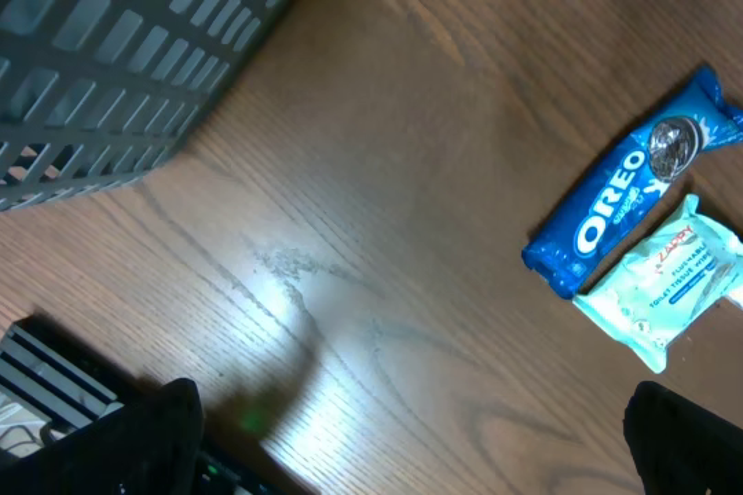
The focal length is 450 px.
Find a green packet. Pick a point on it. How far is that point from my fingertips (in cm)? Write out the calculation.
Where the fingertips would meet: pixel (406, 406), depth ≈ 9.5 cm
Green packet: pixel (690, 263), depth ≈ 32.4 cm
Ahead = object depth - fingertip depth = 32.4 - 9.5 = 22.9 cm
Right of the fingertips ≈ 20.5 cm
Down from the fingertips ≈ -2.3 cm
Straight-line distance = √(ahead² + right² + down²) = √(22.9² + 20.5² + (-2.3)²) = 30.8 cm
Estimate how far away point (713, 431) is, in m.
0.07
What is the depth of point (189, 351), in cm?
38.2
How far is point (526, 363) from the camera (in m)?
0.38
